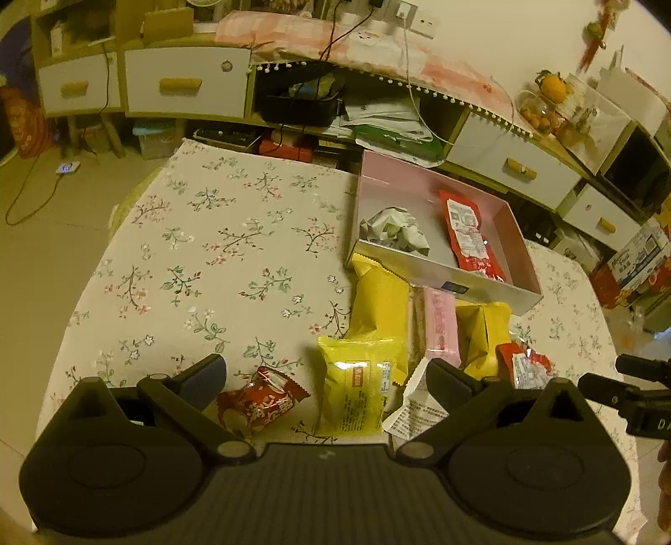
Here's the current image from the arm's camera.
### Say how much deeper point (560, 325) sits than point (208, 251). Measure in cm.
6.9 centimetres

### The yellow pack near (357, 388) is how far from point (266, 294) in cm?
12.7 centimetres

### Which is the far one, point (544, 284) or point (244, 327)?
Point (544, 284)

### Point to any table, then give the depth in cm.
(218, 260), 29.6 centimetres

